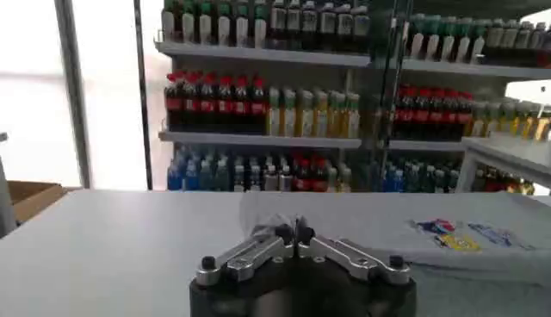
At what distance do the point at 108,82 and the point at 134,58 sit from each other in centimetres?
22.6

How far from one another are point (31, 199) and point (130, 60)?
95.7 cm

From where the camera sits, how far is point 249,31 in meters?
1.17

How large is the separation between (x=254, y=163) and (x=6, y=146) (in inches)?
66.04

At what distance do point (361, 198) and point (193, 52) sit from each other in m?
0.96

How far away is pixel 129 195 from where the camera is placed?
474 mm

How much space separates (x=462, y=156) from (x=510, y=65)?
0.49 metres

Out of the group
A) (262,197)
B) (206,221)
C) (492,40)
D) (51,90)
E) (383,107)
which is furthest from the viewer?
(51,90)

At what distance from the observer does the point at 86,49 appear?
1.66m

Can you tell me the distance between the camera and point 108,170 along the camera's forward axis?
187.6cm

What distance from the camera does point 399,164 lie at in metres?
1.46

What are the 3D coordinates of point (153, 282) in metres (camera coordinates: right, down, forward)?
(-0.126, 0.124, 0.291)

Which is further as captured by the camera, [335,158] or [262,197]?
[335,158]

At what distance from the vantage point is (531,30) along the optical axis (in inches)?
50.29

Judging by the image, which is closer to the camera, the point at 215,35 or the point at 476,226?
the point at 476,226

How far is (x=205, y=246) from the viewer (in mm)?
355

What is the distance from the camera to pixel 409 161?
4.886ft

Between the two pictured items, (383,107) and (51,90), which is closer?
(383,107)

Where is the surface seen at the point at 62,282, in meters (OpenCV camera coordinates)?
(-0.214, 0.121, 0.282)

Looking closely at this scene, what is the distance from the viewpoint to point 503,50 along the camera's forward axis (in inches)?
50.95

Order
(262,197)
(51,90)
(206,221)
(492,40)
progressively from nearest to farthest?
1. (206,221)
2. (262,197)
3. (492,40)
4. (51,90)

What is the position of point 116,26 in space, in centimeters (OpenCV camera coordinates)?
(-92.9, -78.8, 163.6)

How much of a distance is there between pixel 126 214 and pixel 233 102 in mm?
863
